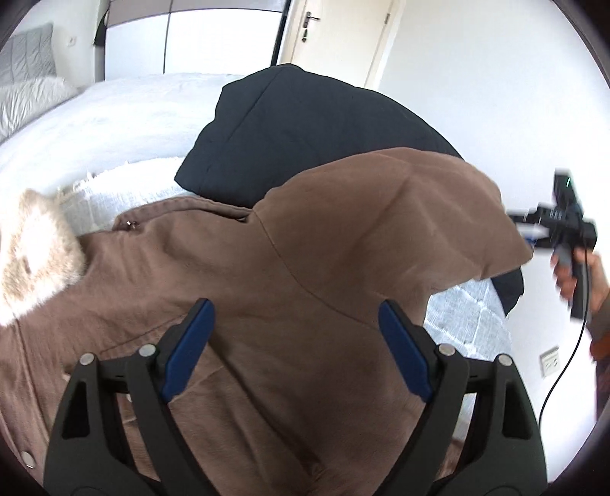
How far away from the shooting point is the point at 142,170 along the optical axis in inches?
9.26

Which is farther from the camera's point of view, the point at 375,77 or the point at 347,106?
the point at 375,77

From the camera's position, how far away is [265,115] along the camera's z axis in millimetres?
255

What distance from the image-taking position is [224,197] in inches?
10.40

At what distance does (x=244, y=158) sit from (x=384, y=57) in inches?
91.85

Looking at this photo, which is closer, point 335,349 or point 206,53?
point 335,349

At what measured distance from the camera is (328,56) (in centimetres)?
168.3

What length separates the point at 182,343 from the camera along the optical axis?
2.90 inches

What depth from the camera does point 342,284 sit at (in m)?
0.170

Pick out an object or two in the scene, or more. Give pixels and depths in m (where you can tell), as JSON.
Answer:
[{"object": "white door", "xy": [336, 30]}, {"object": "brown coat", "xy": [236, 282]}, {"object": "socket", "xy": [549, 361]}, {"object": "wardrobe", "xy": [214, 34]}, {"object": "white wall", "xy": [476, 76]}, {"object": "dark navy garment", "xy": [305, 126], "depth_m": 0.263}]

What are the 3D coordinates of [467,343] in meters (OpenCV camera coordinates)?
(0.190, 0.113, 0.192)

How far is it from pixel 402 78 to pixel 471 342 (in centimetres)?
216.6

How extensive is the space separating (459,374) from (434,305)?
19.3 centimetres

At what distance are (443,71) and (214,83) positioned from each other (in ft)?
5.088

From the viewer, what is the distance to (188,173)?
0.816 ft

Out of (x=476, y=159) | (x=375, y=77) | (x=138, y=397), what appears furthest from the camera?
(x=375, y=77)

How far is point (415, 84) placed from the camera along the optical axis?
1.410 meters

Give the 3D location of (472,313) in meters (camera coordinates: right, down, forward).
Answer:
(0.213, 0.086, 0.217)
